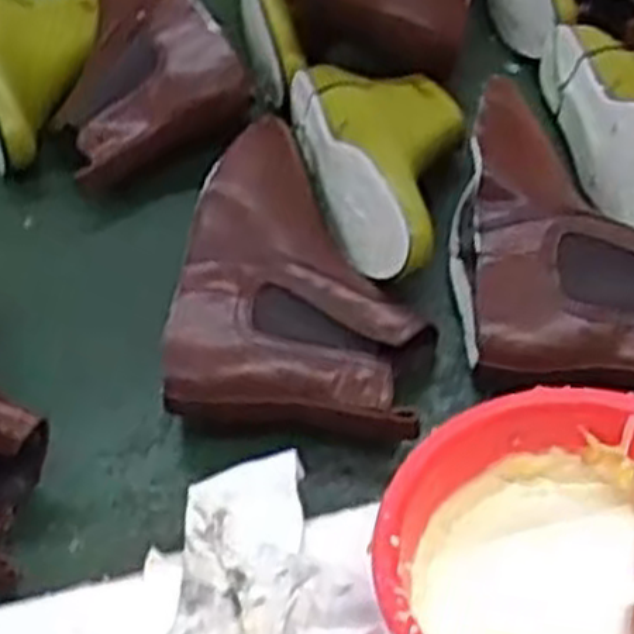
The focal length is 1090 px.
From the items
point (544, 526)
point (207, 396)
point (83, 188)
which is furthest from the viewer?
point (83, 188)

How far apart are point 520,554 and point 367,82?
44.4 centimetres

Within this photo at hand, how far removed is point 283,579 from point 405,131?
1.340ft

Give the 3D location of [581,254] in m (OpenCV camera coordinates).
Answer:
(0.167, -0.038, 0.700)

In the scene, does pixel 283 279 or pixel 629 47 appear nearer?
pixel 283 279

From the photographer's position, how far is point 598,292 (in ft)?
2.26

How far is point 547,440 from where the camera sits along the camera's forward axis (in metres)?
0.56

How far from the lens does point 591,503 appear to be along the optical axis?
57.0 centimetres

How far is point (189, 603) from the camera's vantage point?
0.55 meters

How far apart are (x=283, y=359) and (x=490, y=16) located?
18.32 inches

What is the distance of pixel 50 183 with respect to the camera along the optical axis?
2.984ft

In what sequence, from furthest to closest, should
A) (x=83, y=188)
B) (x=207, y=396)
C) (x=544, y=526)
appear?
(x=83, y=188) > (x=207, y=396) > (x=544, y=526)

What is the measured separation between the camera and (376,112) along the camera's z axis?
840 mm

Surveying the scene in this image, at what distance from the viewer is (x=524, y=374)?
26.46 inches

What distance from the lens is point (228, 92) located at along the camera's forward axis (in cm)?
88.8

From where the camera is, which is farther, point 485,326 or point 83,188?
point 83,188

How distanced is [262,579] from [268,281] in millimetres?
230

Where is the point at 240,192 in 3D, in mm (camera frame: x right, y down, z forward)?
(-51, -82, 757)

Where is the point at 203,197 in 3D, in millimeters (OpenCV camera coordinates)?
(-75, -77, 745)

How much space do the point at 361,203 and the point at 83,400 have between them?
226mm

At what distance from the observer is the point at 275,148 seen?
796mm

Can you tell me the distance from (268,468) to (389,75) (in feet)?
1.39
